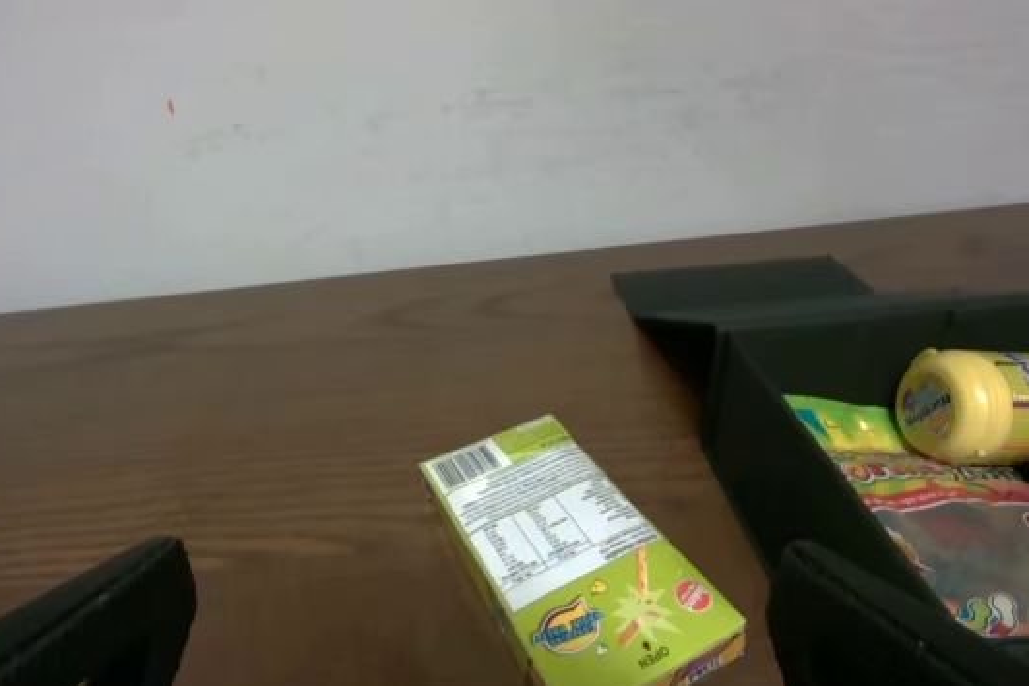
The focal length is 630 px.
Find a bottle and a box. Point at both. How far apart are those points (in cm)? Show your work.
Bottle: pixel (995, 405), depth: about 28.7 cm
Box: pixel (619, 623), depth: about 24.1 cm
Gap in the image plane: about 20.1 cm
Depth gap = 28.7 - 24.1 = 4.6 cm
Total distance = sqrt(gap in the image plane^2 + depth gap^2) = sqrt(20.1^2 + 4.6^2) = 20.6 cm
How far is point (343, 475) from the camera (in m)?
0.368
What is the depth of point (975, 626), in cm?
22.1
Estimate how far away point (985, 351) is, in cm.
33.1
